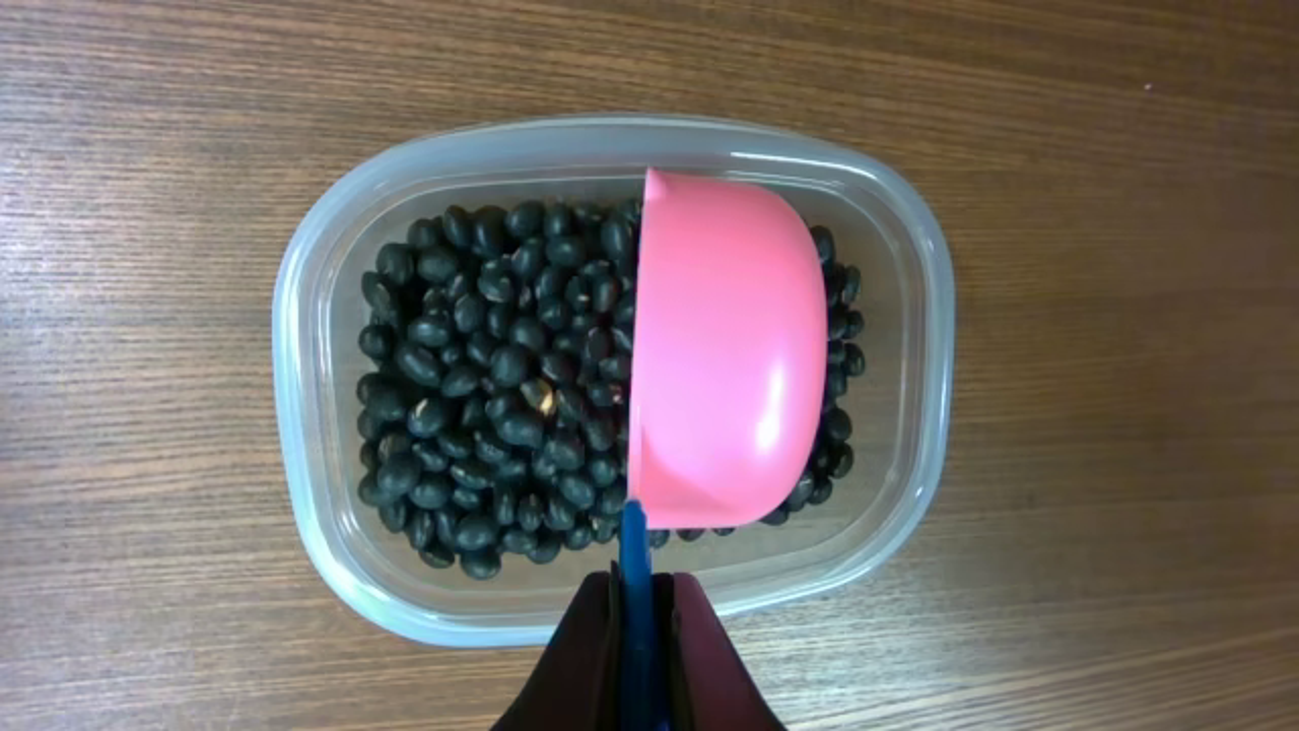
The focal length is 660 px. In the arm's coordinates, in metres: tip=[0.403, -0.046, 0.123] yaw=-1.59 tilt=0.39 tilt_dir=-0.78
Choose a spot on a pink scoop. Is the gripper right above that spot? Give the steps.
Pink scoop: pixel (727, 356)
Where the gripper would land: (566, 465)
Offset right in the picture ≈ 0.020 m
Offset up in the picture ≈ 0.032 m
Picture right, in the arm's axes = (cos(yaw), sin(yaw)) = (cos(-1.59), sin(-1.59)) = (-0.019, -1.000)
Picture up, in the arm's axes = (-sin(yaw), cos(yaw)) = (1.000, -0.019)
Move = offset right × picture right + offset up × picture up = 0.020 × (-0.019, -1.000) + 0.032 × (1.000, -0.019) = (0.032, -0.021) m
New position = tip + move = (0.403, -0.046) + (0.032, -0.021) = (0.435, -0.067) m
Length of the move = √(0.032² + (-0.021)²) = 0.038 m
Lined up (within 0.02 m)? 0.038 ≥ 0.02, so no
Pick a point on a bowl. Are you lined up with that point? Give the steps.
Bowl: pixel (565, 155)
Where the gripper would land: (566, 465)
Offset right in the picture ≈ -0.001 m
Offset up in the picture ≈ 0.071 m
Picture right, in the arm's axes = (cos(yaw), sin(yaw)) = (cos(-1.59), sin(-1.59)) = (-0.019, -1.000)
Picture up, in the arm's axes = (-sin(yaw), cos(yaw)) = (1.000, -0.019)
Move = offset right × picture right + offset up × picture up = -0.001 × (-0.019, -1.000) + 0.071 × (1.000, -0.019) = (0.071, 0.000) m
New position = tip + move = (0.403, -0.046) + (0.071, 0.000) = (0.474, -0.046) m
Length of the move = √(0.071² + 0.000²) = 0.071 m
Lined up (within 0.02 m)? 0.071 ≥ 0.02, so no
